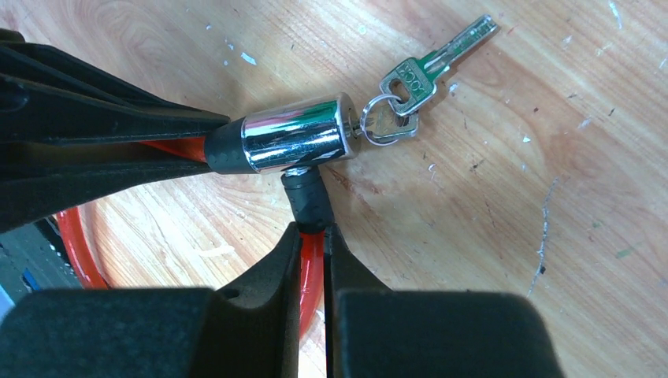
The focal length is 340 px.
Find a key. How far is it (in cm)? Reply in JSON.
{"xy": [418, 72], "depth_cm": 11.3}
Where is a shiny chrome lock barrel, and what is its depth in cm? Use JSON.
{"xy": [302, 134], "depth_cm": 11.8}
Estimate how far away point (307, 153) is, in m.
0.12
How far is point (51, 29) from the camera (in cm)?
20.8
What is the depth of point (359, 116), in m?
0.13
